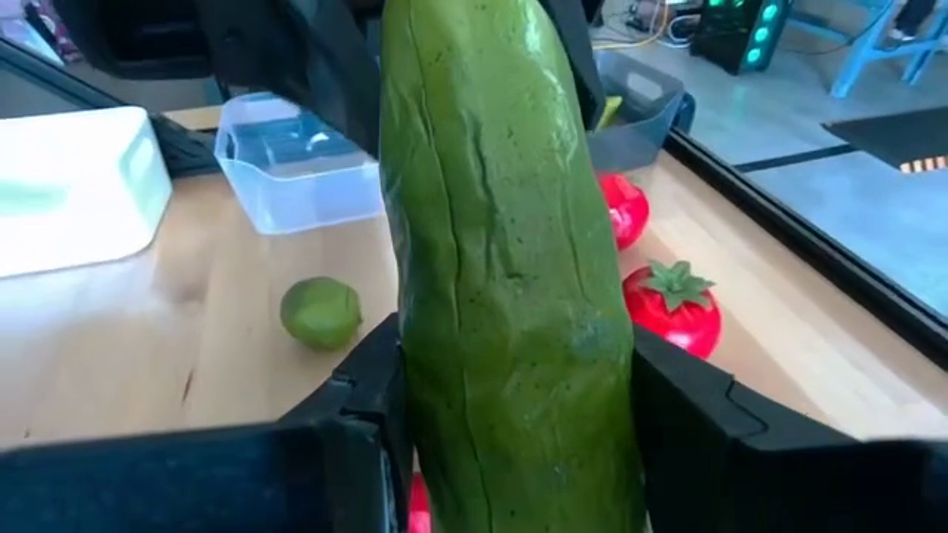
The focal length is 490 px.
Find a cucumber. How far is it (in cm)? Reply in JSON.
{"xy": [505, 267], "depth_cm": 8.0}
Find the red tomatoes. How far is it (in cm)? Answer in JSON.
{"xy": [674, 307], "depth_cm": 28.4}
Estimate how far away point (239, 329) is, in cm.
35.1
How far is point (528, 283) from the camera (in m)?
0.080
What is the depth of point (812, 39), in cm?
314.1
